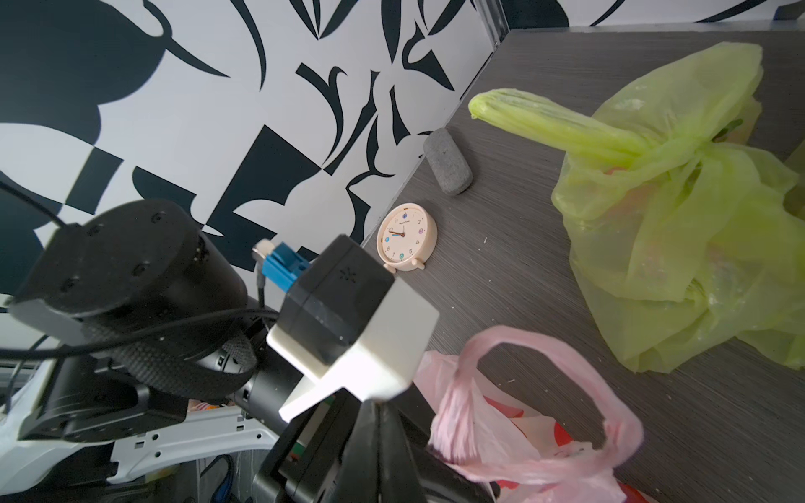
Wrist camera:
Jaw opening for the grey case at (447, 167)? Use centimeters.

6.4 centimeters.

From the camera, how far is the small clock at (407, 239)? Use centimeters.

54.5 centimeters.

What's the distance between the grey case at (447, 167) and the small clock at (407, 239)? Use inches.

5.9 inches.

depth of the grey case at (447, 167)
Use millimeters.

537 millimeters.

